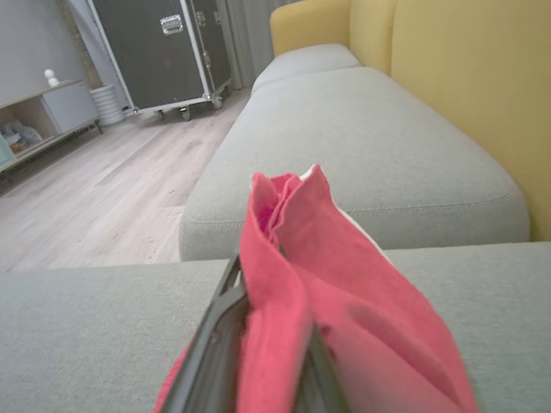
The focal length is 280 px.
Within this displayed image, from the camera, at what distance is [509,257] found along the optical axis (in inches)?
10.86

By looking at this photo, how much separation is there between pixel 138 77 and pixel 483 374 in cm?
267.8

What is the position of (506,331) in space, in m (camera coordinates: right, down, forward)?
(0.165, 0.089, 0.201)

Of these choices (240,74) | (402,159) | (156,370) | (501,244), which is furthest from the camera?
(240,74)

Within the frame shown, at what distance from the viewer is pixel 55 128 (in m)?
2.123

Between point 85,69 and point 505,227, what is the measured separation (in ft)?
11.161

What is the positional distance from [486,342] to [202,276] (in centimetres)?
24.7

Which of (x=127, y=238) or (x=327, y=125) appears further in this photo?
(x=127, y=238)

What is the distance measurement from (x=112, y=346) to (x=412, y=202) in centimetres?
41.0

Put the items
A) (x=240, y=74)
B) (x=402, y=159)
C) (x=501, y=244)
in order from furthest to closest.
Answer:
1. (x=240, y=74)
2. (x=402, y=159)
3. (x=501, y=244)

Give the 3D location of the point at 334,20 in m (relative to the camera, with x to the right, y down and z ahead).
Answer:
(0.424, -1.350, 2.177)

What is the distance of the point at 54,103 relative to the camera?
6.880 ft

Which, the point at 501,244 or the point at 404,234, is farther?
the point at 404,234

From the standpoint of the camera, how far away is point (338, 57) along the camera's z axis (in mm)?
1611

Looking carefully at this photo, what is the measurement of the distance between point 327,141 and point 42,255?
1.182m

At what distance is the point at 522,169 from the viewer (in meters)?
0.460

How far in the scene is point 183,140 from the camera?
1983 millimetres

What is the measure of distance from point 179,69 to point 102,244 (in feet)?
5.509

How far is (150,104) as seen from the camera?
2371 mm

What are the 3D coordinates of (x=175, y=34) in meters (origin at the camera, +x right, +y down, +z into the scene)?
(-0.729, -1.252, 2.093)

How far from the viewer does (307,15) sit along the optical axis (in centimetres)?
219.8

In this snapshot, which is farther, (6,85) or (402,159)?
(6,85)

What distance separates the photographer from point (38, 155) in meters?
2.398
